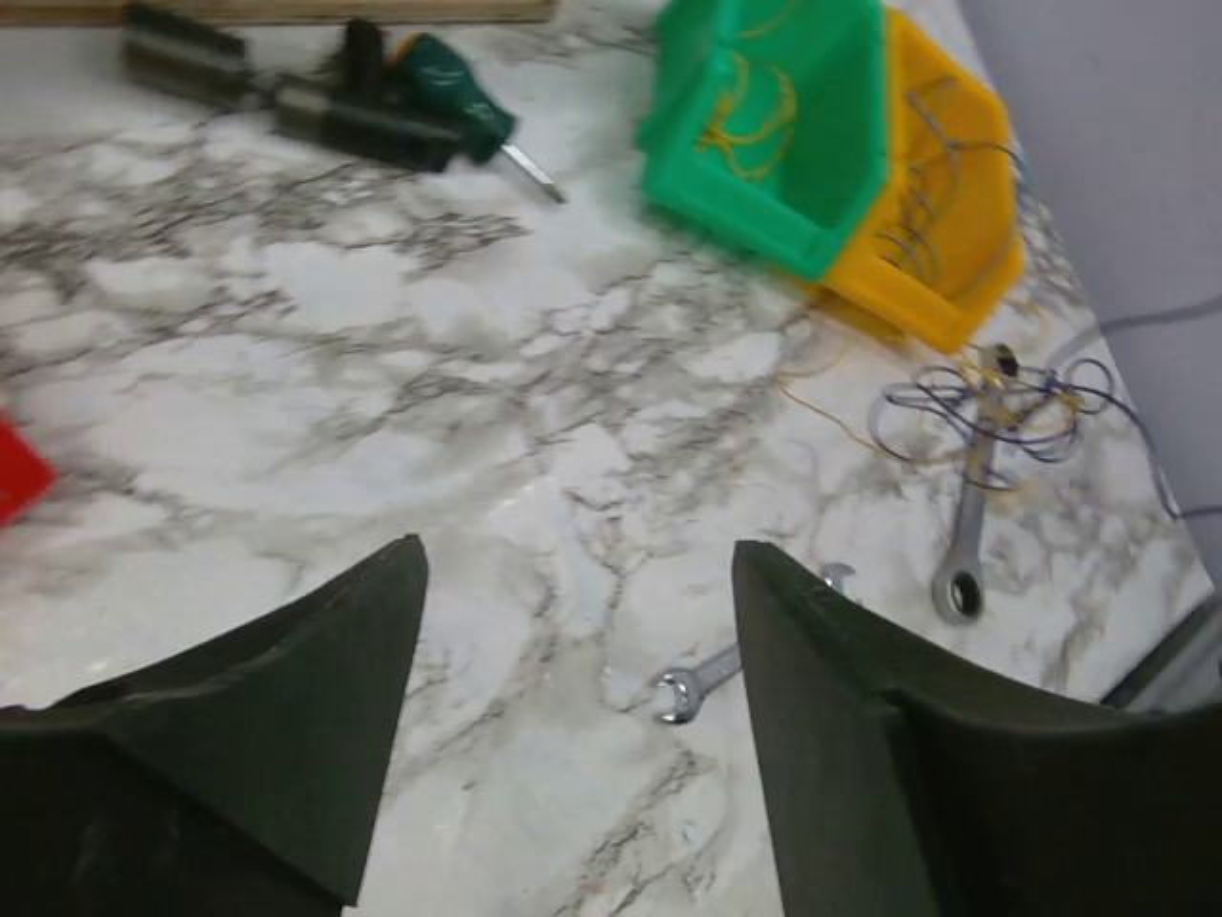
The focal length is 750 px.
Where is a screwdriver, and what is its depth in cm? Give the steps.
Location: (430, 75)
Opposite edges: (400, 47), (564, 196)
Span in the image = sqrt((564 - 400)**2 + (196 - 47)**2) = 222 px
True span ~ 9.7 cm
Distance from the camera = focal length * true span / span in the image = 750 * 9.7 / 222 = 32.8 cm
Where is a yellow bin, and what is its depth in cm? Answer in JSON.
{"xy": [930, 258], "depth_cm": 50.5}
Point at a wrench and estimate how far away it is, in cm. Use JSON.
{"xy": [697, 682], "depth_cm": 34.7}
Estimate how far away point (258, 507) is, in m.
0.273
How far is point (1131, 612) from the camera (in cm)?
56.7
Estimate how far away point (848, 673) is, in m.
0.084
